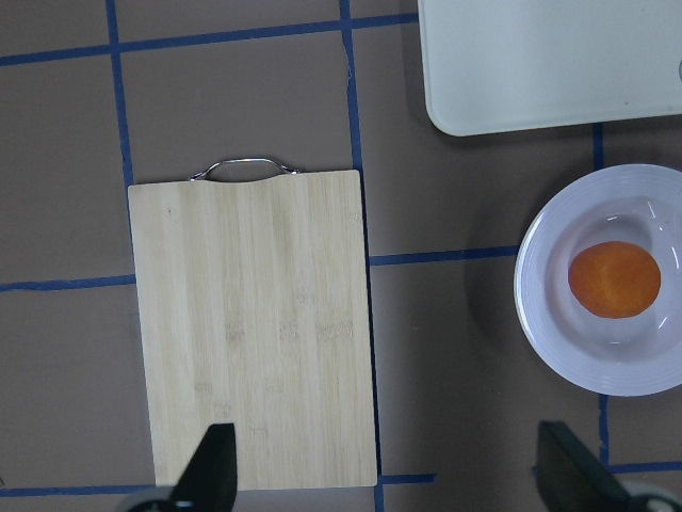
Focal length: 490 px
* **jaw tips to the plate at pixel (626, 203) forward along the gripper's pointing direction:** 33.1 centimeters
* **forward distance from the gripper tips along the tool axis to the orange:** 29.2 centimeters
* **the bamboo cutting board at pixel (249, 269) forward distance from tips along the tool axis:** 35.9 centimeters
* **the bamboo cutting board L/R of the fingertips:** left
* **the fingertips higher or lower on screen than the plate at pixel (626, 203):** lower
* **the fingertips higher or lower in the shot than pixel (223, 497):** higher
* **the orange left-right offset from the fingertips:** right: 23.1 centimeters
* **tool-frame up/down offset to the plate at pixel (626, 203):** up: 7.4 centimeters
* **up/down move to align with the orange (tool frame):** up: 0.8 centimeters
